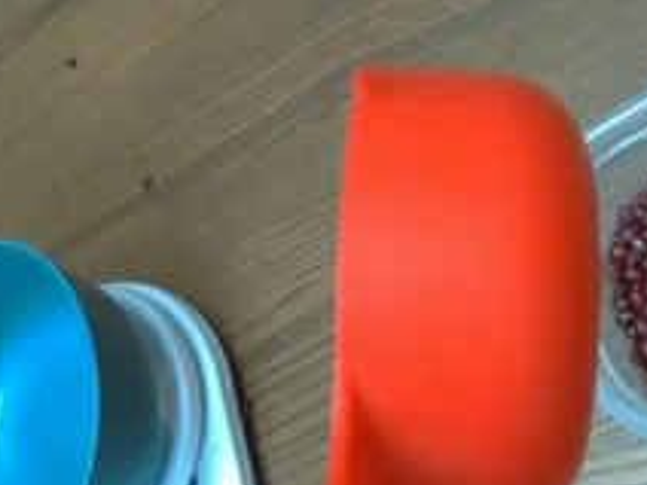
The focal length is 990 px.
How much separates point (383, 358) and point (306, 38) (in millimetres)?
442

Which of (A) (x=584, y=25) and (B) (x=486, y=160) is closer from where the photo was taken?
(B) (x=486, y=160)

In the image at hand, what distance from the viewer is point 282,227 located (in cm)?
49.6

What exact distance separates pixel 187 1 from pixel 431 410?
512mm

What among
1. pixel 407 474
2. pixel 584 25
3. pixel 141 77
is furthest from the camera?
pixel 141 77

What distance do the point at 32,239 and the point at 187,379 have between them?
0.192 meters

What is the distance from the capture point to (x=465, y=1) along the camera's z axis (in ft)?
1.534

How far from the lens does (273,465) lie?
1.520 ft

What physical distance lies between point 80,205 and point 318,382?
204 mm

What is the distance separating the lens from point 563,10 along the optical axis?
43.7 centimetres

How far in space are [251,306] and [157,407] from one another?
8.1 centimetres

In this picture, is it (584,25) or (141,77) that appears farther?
(141,77)

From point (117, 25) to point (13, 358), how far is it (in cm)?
21.2

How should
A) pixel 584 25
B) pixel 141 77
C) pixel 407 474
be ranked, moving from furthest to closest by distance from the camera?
pixel 141 77 > pixel 584 25 > pixel 407 474

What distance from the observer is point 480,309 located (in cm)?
9.1

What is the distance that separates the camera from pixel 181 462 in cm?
44.4

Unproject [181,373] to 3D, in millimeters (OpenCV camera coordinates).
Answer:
(-65, 61, 457)

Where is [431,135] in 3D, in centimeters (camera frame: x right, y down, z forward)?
(1.1, -1.0, 9.8)

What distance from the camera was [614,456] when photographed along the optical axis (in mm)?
376

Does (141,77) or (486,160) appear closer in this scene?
(486,160)

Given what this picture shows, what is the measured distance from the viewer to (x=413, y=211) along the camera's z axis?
93 mm

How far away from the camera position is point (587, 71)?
1.391 feet

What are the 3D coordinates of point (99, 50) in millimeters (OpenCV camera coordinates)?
(-133, -114, 605)
